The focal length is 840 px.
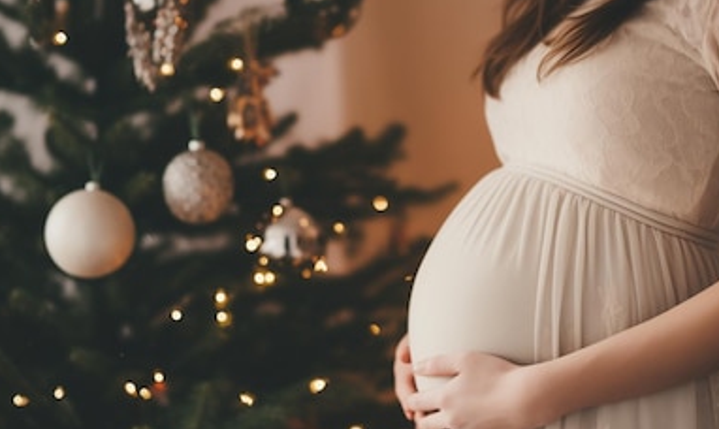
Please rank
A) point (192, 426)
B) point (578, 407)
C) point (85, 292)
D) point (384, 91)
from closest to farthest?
point (578, 407), point (192, 426), point (85, 292), point (384, 91)

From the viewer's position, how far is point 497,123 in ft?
3.24

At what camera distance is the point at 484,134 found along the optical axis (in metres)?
1.93

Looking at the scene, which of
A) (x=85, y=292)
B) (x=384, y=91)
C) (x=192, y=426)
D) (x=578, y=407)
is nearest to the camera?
(x=578, y=407)

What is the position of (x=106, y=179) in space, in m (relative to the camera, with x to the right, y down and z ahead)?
(-0.34, -0.05, 1.12)

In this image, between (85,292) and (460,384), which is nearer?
(460,384)

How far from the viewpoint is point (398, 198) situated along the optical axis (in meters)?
1.24

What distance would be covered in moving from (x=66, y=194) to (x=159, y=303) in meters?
0.19

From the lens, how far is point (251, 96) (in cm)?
110

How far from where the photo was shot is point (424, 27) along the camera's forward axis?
198 centimetres

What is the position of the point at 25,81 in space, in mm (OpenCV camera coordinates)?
(-441, -175, 1122)

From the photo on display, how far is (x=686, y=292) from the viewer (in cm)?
81

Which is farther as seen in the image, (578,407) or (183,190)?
(183,190)

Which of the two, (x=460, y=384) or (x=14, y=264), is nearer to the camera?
(x=460, y=384)

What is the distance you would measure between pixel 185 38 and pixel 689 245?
0.64m

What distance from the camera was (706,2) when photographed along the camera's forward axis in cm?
75

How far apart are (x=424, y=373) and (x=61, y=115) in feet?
1.86

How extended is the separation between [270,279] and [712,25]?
62 centimetres

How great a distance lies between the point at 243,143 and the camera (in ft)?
3.77

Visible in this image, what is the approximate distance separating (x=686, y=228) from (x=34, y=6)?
2.58 ft

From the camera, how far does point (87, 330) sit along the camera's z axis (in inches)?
43.2

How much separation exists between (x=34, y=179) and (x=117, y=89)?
0.53ft

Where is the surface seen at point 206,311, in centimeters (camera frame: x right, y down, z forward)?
(-20, 13, 111)
